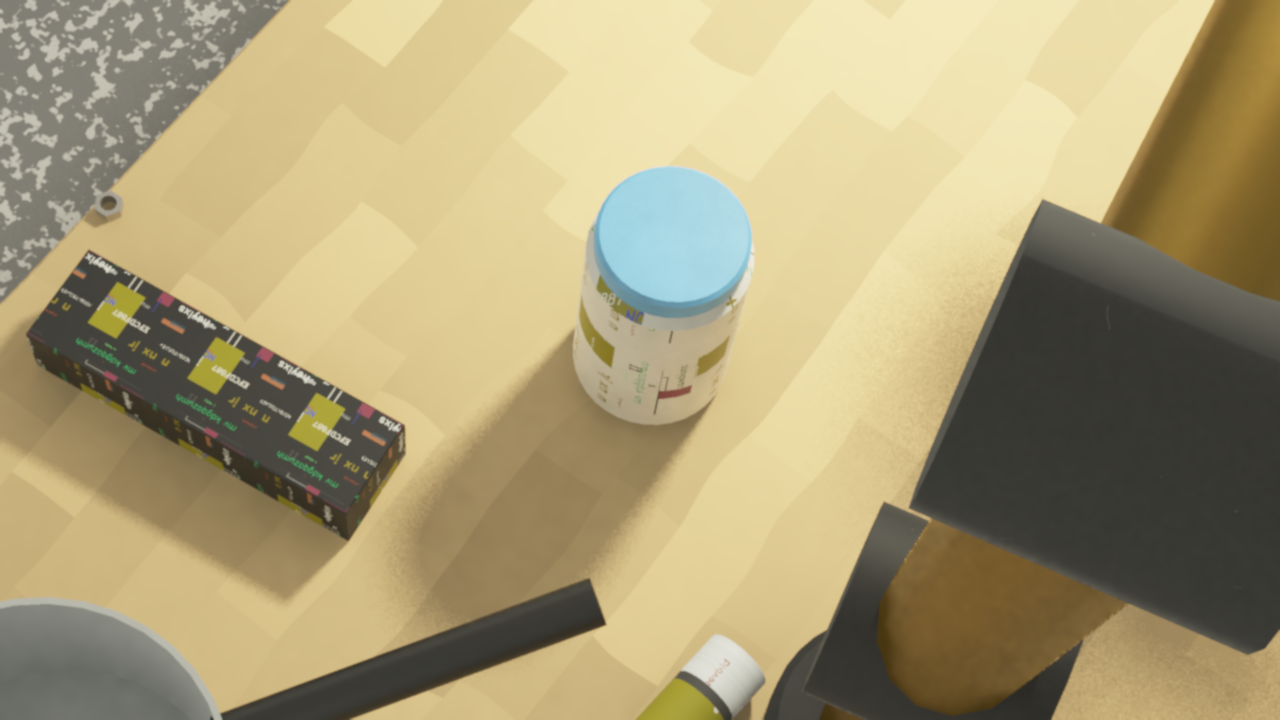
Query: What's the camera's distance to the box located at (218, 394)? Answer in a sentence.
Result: The box located at (218, 394) sits 115.9 cm from the camera.
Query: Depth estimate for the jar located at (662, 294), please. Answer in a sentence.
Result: The camera sees the jar located at (662, 294) at a depth of 108.8 cm.
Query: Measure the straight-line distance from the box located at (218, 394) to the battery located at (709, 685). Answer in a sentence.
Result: The segment joining the box located at (218, 394) and the battery located at (709, 685) has a length of 26.8 cm.
